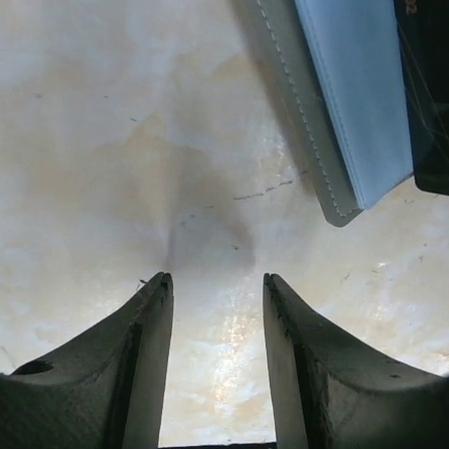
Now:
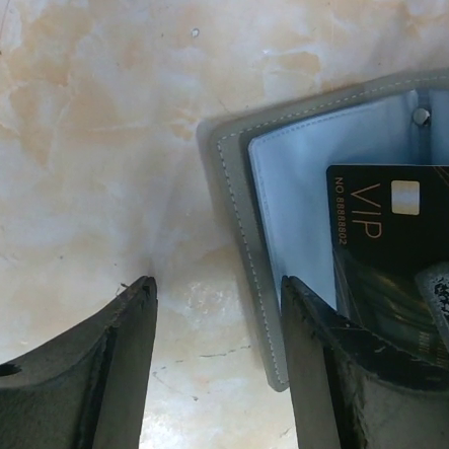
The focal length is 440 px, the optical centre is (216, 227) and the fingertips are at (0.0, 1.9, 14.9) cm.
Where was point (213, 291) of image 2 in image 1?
[234, 115]
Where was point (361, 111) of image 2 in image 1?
out of view
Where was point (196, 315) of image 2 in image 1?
[218, 150]
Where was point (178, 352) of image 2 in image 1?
[206, 196]
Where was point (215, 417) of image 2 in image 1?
[261, 266]
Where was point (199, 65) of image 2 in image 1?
out of view
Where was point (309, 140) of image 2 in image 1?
out of view
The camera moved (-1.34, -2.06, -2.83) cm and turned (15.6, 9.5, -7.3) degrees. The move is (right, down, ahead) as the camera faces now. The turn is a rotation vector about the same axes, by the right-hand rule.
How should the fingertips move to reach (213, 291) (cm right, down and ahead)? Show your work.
In image 1: (234, 115)
Lens distortion: small
Corrected for the turn = (234, 115) rotated by (-15.6, -9.5, 7.3) degrees = (167, 235)
Shift in y = 235 - 291 = -56 px
Pixels from centre = 235 - 227 = 8 px
Depth = (focal length × move down - pixels from centre × move ahead) / shift = (440 × (-2.06) - 8 × (-2.83)) / (-56) = (-906.4 - (-22.64)) / (-56) = -883.76 / (-56) = 15.8 cm
Right of the camera = (x - centre x) × depth / focal length = (213 - 216) × 15.8 / 440 = -0.1 cm
Down from the camera = (y - centre y) × depth / focal length = (291 - 227) × 15.8 / 440 = 2.3 cm
Offset = (right, down, depth) - fingertips = (-0.1, 2.3, 15.8) - (0.0, 1.9, 14.9) = (-0.1, 0.4, 0.9) cm
Between the fingers? yes
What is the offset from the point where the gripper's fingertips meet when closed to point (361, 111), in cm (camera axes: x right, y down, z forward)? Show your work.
In image 1: out of view, so can't triangulate
Estimated depth ≈ 14.8 cm
Right of the camera = (x - centre x) × depth / focal length = (361 - 216) × 14.8 / 440 = 4.9 cm
Down from the camera = (y - centre y) × depth / focal length = (111 - 227) × 14.8 / 440 = -3.9 cm
Offset = (right, down, depth) - fingertips = (4.9, -3.9, 14.8) - (0.0, 1.9, 14.9) = (4.9, -5.8, -0.1) cm
Between the fingers? no
